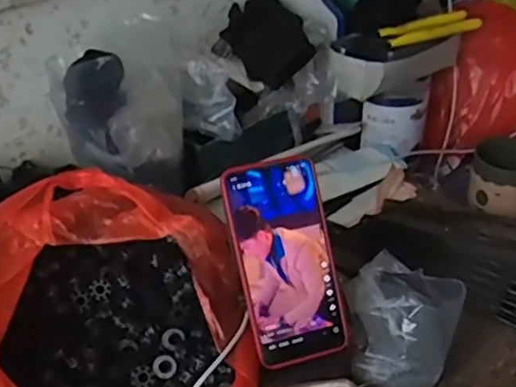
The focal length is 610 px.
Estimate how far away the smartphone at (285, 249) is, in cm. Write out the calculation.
Edges: (263, 161), (308, 361)
Actual size across the line of sight ~ 16.6 cm
Size in pixels = sqrt((308 - 263)**2 + (361 - 161)**2) = 205 px
Distance from the camera = focal length * actual size / size in pixels = 610 * 16.6 / 205 = 49.4 cm
